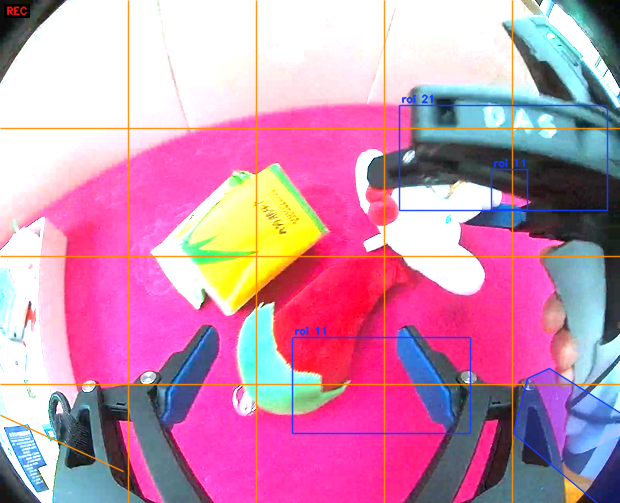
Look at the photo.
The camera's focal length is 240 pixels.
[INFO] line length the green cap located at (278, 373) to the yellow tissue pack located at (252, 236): 6.3 centimeters
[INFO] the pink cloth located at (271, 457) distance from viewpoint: 10.2 centimeters
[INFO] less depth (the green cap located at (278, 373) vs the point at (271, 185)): The green cap located at (278, 373)
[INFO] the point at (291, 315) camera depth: 9.9 centimeters
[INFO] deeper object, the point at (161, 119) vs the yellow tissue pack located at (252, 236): The point at (161, 119)
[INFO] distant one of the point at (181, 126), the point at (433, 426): The point at (181, 126)
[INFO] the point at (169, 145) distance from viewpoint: 17.0 centimeters
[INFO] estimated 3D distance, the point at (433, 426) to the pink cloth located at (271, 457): 10.6 centimeters
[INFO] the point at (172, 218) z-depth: 14.7 centimeters
